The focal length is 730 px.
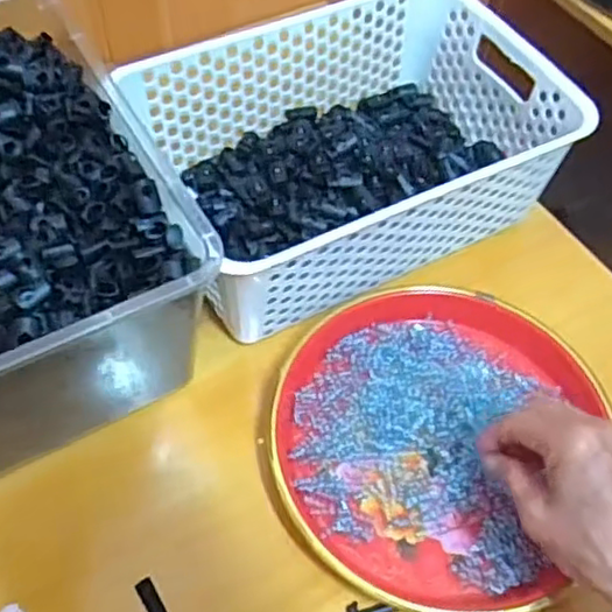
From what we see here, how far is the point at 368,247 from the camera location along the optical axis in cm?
49.4

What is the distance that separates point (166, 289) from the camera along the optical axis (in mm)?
383

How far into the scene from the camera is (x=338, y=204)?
0.554m

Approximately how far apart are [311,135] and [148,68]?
5.32 inches

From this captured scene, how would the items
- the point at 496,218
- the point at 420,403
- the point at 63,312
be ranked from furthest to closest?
the point at 496,218 > the point at 420,403 > the point at 63,312

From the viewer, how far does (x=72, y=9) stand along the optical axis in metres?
0.667

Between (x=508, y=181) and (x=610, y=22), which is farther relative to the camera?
(x=610, y=22)

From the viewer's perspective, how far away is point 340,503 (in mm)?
463

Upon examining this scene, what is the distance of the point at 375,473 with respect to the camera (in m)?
0.474

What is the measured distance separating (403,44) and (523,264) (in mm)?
220

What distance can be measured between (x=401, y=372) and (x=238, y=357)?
4.57 inches

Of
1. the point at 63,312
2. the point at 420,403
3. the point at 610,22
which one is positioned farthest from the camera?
the point at 610,22

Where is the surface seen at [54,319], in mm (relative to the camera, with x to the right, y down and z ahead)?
(-139, 8, 406)

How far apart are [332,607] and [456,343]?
0.649 ft

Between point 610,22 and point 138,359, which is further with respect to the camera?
point 610,22

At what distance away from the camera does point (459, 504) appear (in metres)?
0.466

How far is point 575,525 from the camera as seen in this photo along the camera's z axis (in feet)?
1.203

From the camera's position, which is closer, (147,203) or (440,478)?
(147,203)

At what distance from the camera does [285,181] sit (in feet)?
1.860

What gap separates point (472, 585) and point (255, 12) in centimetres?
56.3

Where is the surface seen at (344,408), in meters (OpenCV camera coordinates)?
(0.026, 0.069, 0.495)

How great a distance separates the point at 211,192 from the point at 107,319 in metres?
0.239

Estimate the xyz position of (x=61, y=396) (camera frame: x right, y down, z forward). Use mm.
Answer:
(-164, 61, 491)
